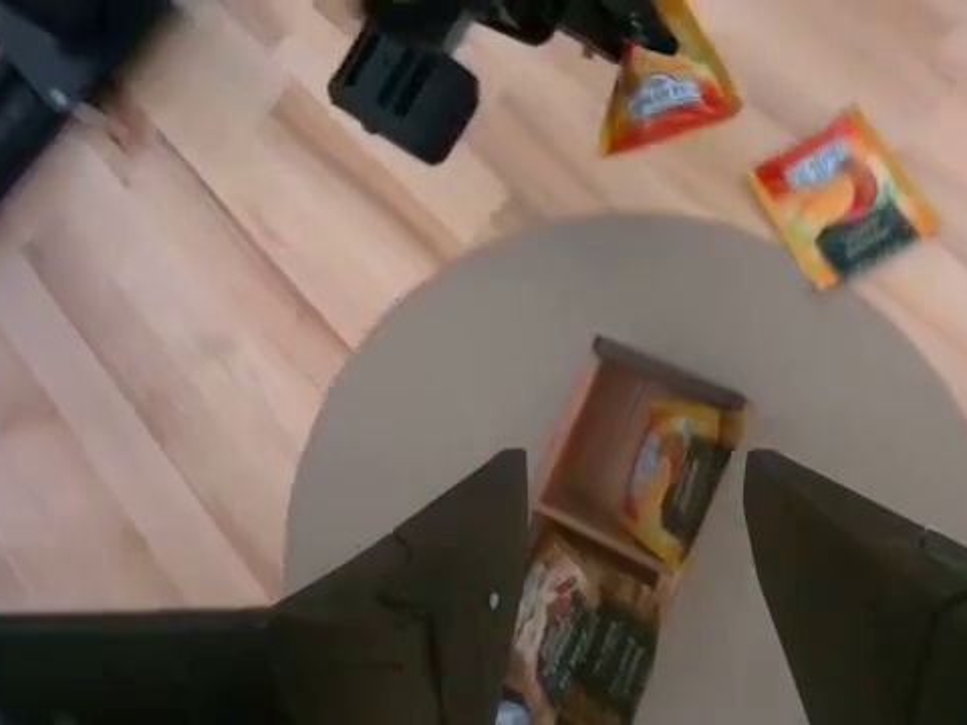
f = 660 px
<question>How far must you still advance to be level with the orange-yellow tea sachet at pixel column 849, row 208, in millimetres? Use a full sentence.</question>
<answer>Along the gripper's pointing direction, the orange-yellow tea sachet at pixel column 849, row 208 lies ahead of the fingertips by 236 millimetres.</answer>
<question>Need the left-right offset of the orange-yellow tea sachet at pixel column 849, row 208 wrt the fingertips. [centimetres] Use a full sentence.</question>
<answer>The lateral offset of the orange-yellow tea sachet at pixel column 849, row 208 from the gripper fingertips is 12.3 centimetres right.</answer>
